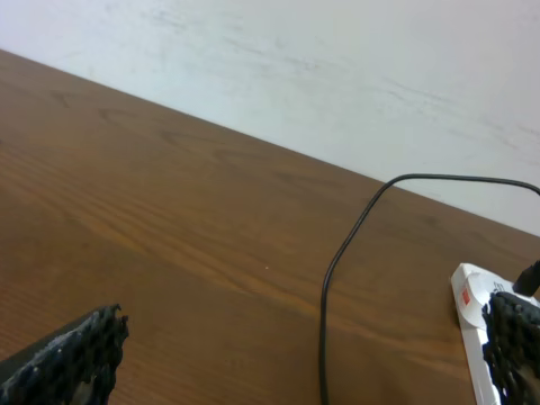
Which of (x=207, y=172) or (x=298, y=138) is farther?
(x=298, y=138)

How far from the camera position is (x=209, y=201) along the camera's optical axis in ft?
1.463

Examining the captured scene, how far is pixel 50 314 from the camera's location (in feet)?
0.909

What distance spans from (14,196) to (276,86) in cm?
38.9

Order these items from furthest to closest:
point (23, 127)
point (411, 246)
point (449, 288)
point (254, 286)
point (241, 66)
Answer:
point (241, 66) > point (23, 127) > point (411, 246) > point (449, 288) > point (254, 286)

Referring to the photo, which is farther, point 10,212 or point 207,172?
point 207,172

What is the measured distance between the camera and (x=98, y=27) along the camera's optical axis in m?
0.648

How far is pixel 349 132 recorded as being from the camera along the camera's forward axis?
590mm

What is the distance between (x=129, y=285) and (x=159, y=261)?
0.037 meters

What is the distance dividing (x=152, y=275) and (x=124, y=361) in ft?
0.277

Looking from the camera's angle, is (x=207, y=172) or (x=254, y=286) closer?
(x=254, y=286)

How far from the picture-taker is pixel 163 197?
0.432m

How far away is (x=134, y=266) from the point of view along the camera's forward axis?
0.333 meters

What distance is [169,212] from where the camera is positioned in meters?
0.411

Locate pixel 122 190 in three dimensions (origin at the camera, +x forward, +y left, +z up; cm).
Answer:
(42.6, 16.7, 1.3)

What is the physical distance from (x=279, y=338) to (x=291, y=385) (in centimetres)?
4.1

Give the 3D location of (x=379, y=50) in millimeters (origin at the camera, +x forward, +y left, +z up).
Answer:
(525, -162, 224)

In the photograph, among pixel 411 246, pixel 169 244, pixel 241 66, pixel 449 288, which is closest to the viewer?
pixel 169 244

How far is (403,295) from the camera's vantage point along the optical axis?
0.375 meters

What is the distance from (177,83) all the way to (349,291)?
1.564 feet

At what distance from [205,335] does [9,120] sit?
422 millimetres

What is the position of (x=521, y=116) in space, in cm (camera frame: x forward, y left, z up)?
(50.4, -36.6, 12.5)

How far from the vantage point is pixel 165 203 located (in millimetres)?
425
